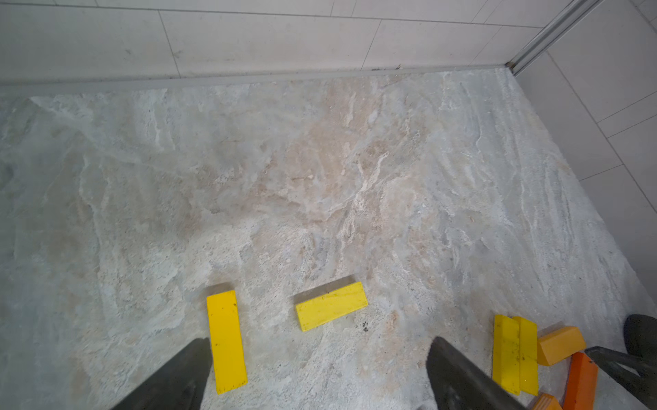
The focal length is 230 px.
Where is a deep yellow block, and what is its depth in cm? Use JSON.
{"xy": [507, 328], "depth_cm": 32.9}
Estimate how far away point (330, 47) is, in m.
0.388
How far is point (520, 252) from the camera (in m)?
0.394
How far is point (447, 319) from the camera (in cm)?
31.9
